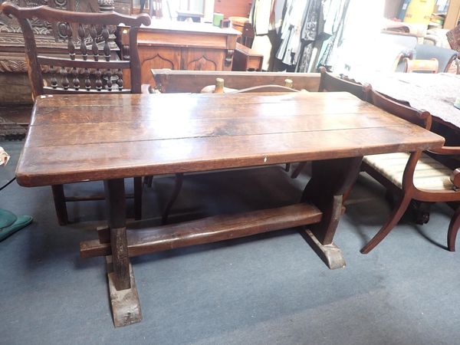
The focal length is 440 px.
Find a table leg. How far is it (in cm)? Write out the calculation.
Location: (119, 258)
Edges: (113, 180), (126, 324)
Size in the image = sqrt((126 - 113)**2 + (324 - 180)**2) = 145 px
Real size ~ 58.4 cm
Depth = focal length * real size / size in the image = 440 * 58.4 / 145 = 177.2 cm
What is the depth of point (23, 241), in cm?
207.3
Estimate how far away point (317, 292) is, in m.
1.998
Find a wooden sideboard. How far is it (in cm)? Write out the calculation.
Location: (181, 47)
Edges: (121, 47), (234, 46)
Size in the image = sqrt((234 - 121)**2 + (47 - 46)**2) = 113 px
Real size ~ 87.1 cm
Depth = focal length * real size / size in the image = 440 * 87.1 / 113 = 339.2 cm
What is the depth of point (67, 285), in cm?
189.2
